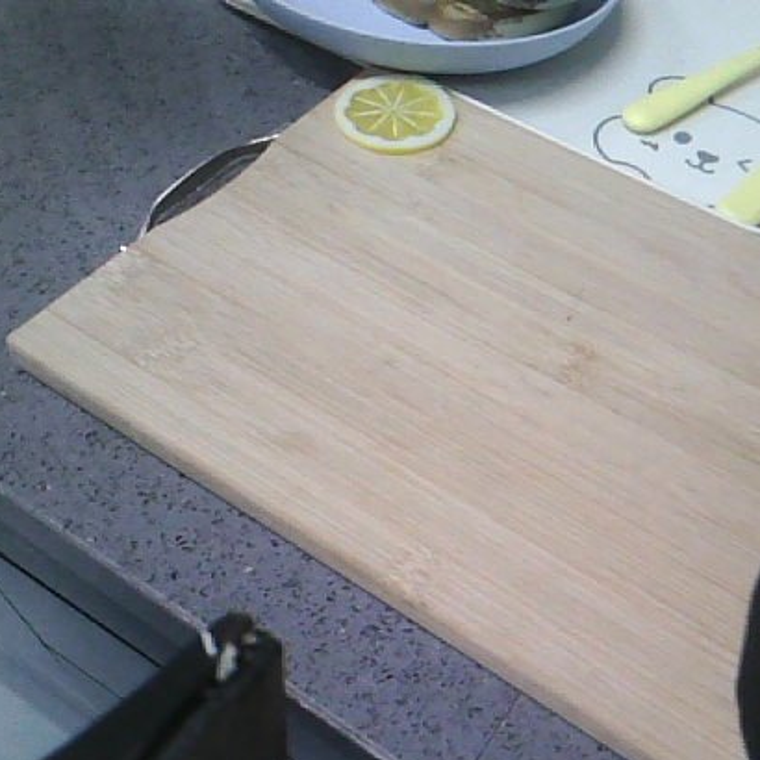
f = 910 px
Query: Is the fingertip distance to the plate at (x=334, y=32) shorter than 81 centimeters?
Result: Yes
